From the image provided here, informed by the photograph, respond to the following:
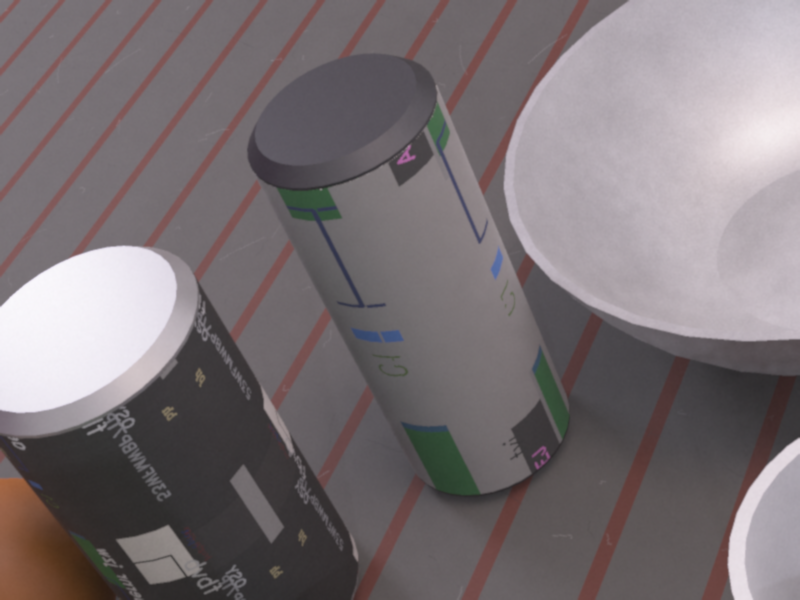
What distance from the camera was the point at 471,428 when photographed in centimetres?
44.8

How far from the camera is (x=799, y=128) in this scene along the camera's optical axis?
0.529 metres

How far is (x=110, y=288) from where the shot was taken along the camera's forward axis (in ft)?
1.322

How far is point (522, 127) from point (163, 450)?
17.4 cm

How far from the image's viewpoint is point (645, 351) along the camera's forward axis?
19.38 inches

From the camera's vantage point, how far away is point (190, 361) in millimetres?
386

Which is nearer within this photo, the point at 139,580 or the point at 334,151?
the point at 334,151

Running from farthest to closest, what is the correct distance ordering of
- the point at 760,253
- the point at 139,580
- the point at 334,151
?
1. the point at 760,253
2. the point at 139,580
3. the point at 334,151

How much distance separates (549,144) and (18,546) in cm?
20.8

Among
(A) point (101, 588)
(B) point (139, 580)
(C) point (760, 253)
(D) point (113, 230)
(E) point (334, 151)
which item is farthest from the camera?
(D) point (113, 230)

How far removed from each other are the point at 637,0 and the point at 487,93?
4.30 inches

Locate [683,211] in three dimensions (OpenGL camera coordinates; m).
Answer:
(0.095, 0.030, -0.520)

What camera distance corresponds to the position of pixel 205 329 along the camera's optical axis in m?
0.393

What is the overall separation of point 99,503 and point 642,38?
0.822 feet

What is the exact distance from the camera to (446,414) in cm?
44.4

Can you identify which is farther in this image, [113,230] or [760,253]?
[113,230]

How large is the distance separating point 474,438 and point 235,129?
0.866 ft

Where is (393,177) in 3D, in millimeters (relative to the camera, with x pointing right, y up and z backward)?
(-2, 31, -390)

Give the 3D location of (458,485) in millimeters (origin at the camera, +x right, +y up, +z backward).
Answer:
(18, -56, -466)

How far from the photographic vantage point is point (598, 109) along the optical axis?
1.711 ft

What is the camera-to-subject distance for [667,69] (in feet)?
1.745

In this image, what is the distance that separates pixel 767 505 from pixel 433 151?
138 mm

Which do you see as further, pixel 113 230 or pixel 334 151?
pixel 113 230
